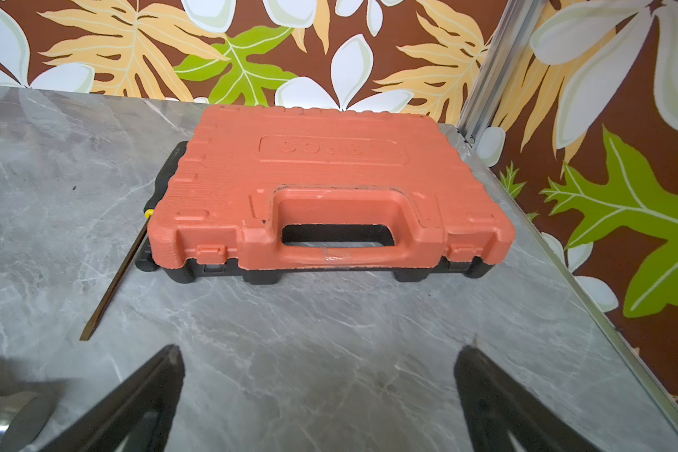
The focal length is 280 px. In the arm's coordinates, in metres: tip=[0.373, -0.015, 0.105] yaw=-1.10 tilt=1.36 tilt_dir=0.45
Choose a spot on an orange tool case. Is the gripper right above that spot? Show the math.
Orange tool case: at (284, 176)
Spot straight below the gripper: (305, 444)
Error right in the picture ≈ -0.027 m
Error up in the picture ≈ 0.148 m
Picture right, in the arm's axes = (cos(yaw), sin(yaw)) = (cos(-1.10), sin(-1.10)) = (0.454, -0.891)
Picture up, in the arm's axes = (-sin(yaw), cos(yaw)) = (0.891, 0.454)
Move = error right × picture right + error up × picture up = -0.027 × (0.454, -0.891) + 0.148 × (0.891, 0.454) = (0.120, 0.091) m
Target = tip + move = (0.373, -0.015) + (0.120, 0.091) = (0.493, 0.076) m
Distance to move = √(0.120² + 0.091²) = 0.151 m
Lined up (within 0.02 m)? 0.151 ≥ 0.02, so no
